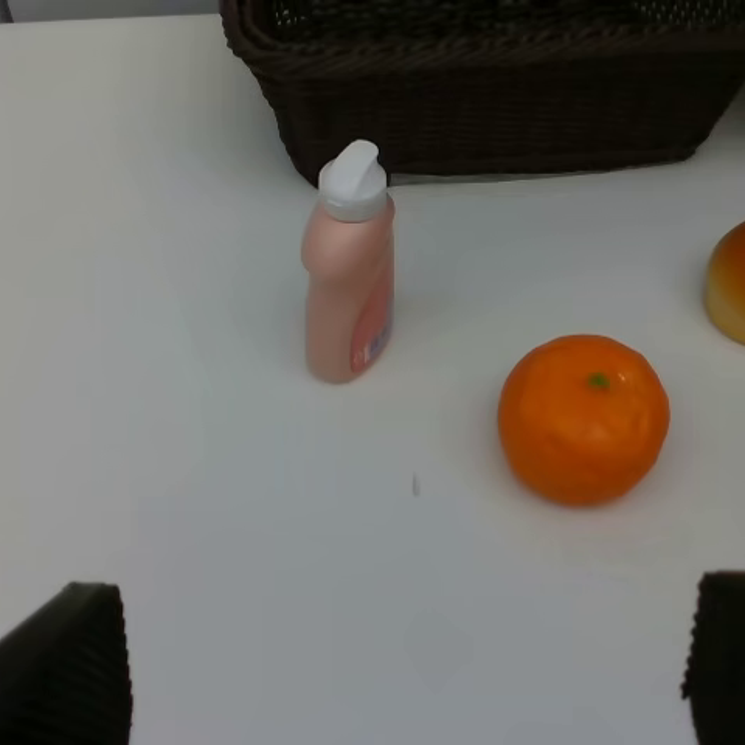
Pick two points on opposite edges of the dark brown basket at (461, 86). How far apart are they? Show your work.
Actual size ≈ 24.8 cm
Opposite edges: (263, 91), (736, 91)
Apparent size = 736 - 263 = 473 px
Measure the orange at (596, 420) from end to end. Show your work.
Actual size ≈ 6.9 cm
Opposite edges: (498, 420), (668, 420)
Apparent size = 668 - 498 = 170 px
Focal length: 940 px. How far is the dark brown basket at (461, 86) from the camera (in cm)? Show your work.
Depth = focal length * actual size / apparent size = 940 * 24.8 / 473 = 49.3 cm
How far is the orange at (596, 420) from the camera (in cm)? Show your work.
Depth = focal length * actual size / apparent size = 940 * 6.9 / 170 = 38.2 cm
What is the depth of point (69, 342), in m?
0.46
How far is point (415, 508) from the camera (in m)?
0.41
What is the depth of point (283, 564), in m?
0.40
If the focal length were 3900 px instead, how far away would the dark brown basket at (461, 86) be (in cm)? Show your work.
Depth = focal length * actual size / apparent size = 3900 * 24.8 / 473 = 204.5 cm
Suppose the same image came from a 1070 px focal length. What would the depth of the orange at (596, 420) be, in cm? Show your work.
Depth = focal length * actual size / apparent size = 1070 * 6.9 / 170 = 43.4 cm
